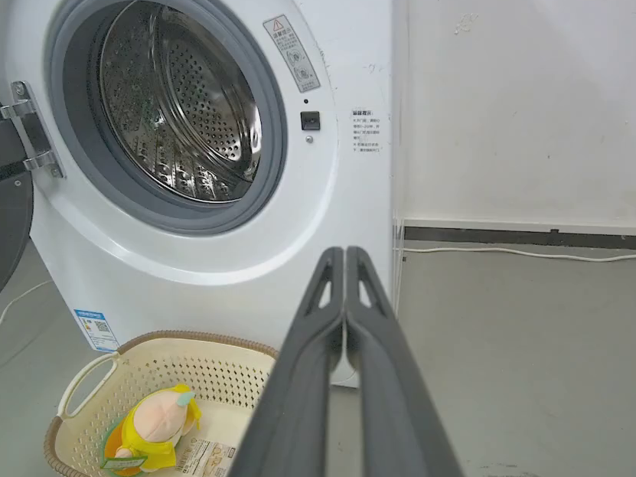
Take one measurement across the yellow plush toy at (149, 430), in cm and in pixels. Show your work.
Actual size ≈ 8.4 cm
Opposite edges: (128, 412), (175, 452)
Size in the image = sqrt((175 - 128)^2 + (452 - 412)^2) = 62 px
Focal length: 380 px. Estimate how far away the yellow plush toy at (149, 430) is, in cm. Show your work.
Depth = focal length * actual size / size in the image = 380 * 8.4 / 62 = 51.5 cm
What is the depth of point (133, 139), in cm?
61.0
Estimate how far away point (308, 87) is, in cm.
41.6
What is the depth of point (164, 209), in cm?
57.5
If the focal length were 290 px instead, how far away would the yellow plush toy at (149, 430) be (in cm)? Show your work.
Depth = focal length * actual size / size in the image = 290 * 8.4 / 62 = 39.3 cm
